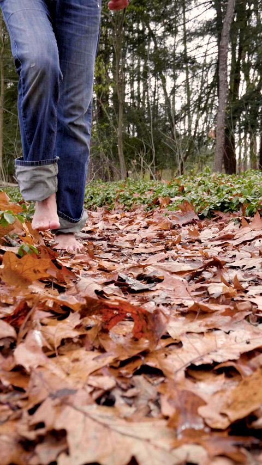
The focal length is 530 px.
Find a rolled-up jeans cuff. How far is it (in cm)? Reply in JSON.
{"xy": [36, 178], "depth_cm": 187.7}
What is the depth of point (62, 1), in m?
1.94
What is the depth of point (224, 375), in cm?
115.8
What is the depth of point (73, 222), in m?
2.15
